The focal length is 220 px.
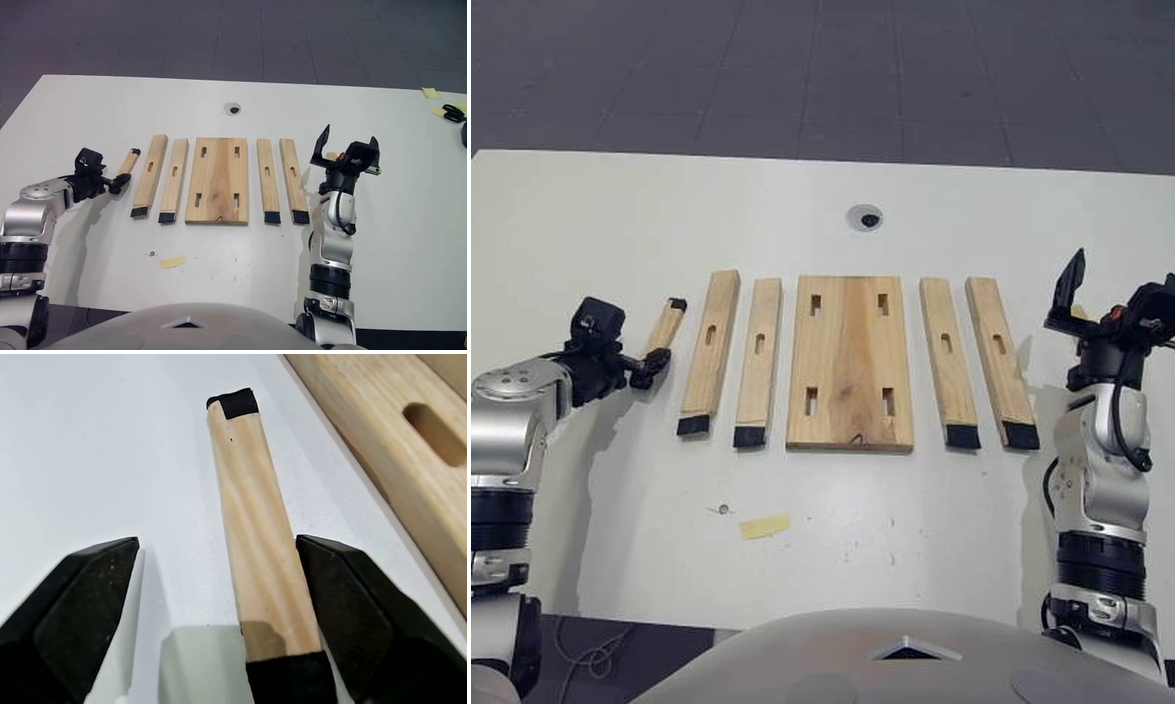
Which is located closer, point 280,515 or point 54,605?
point 54,605

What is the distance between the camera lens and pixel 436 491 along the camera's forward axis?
85 mm

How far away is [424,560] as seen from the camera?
96 mm

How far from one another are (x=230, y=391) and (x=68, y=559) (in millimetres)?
131

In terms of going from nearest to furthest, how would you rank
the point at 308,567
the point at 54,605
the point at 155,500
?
the point at 54,605, the point at 308,567, the point at 155,500

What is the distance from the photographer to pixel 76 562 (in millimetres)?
65

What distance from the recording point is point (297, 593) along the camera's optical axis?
0.246 feet

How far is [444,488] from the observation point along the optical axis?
0.277 feet

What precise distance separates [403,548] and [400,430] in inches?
2.03

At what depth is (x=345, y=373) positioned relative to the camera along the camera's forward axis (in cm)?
11.3

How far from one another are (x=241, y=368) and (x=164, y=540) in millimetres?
124

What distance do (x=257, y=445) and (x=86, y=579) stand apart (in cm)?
8.3

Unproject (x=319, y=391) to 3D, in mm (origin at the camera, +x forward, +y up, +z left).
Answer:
(126, 84, -50)

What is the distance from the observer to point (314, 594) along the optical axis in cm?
8.3

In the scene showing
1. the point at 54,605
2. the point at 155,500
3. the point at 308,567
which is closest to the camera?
the point at 54,605

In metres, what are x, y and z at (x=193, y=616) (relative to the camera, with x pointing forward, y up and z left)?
(0.097, -0.034, 0.017)

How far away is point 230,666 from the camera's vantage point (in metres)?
0.09

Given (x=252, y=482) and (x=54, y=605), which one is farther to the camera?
(x=252, y=482)

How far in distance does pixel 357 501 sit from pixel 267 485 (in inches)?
1.95

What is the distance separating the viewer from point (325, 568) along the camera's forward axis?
2.95 inches

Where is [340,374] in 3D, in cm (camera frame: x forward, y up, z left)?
(11.4, 8.5, -5.6)

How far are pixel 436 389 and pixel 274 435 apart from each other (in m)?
0.08
